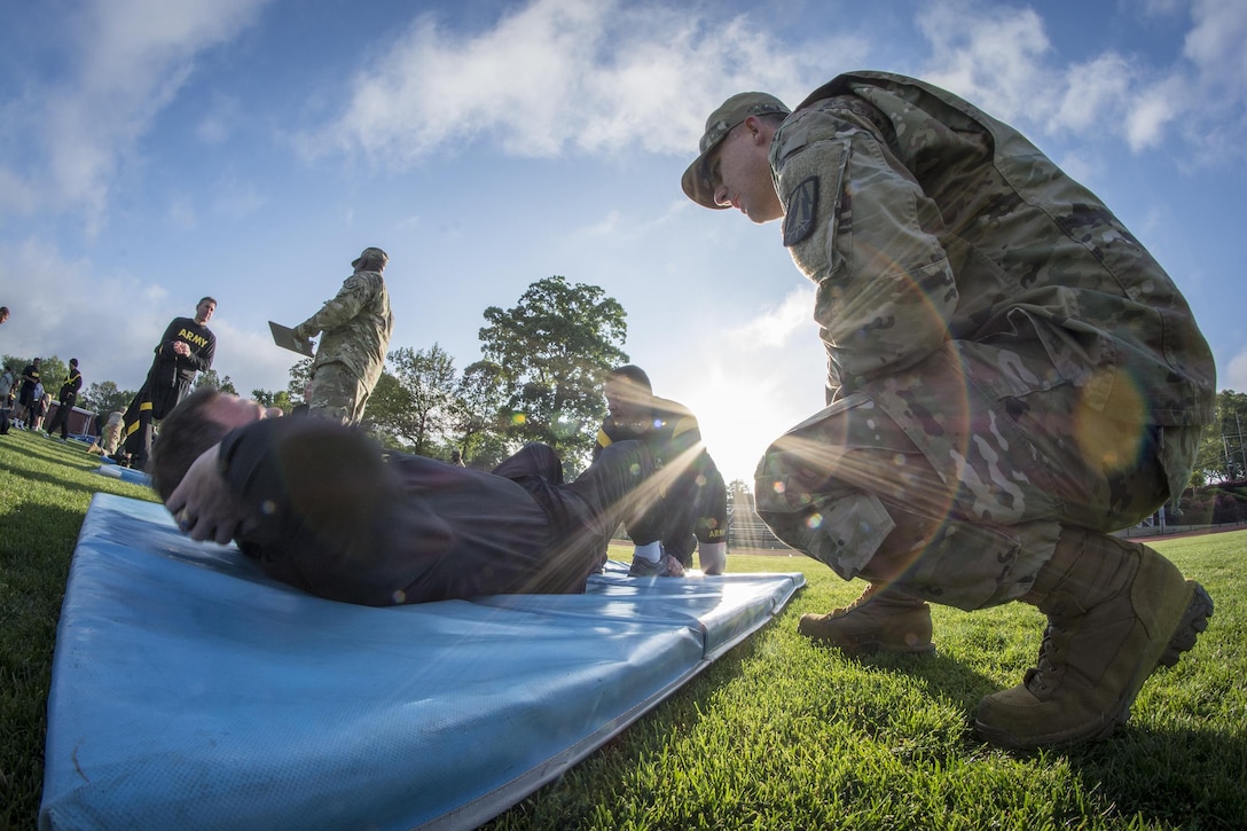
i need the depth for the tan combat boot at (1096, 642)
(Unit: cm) 83.1
